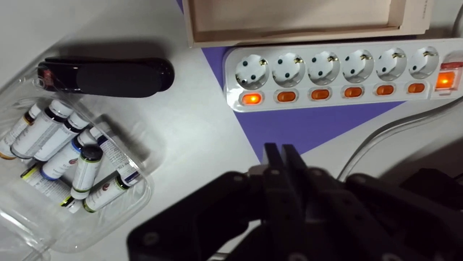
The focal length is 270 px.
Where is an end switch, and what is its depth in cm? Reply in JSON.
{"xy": [251, 98], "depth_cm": 30.9}
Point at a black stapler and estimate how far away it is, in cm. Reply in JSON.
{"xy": [108, 77], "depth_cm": 26.5}
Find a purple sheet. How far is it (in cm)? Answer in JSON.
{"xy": [304, 126], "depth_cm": 37.2}
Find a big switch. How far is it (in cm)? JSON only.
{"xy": [444, 79], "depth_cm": 33.1}
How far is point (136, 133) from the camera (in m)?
0.344
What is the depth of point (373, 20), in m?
0.327
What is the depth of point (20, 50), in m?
0.294
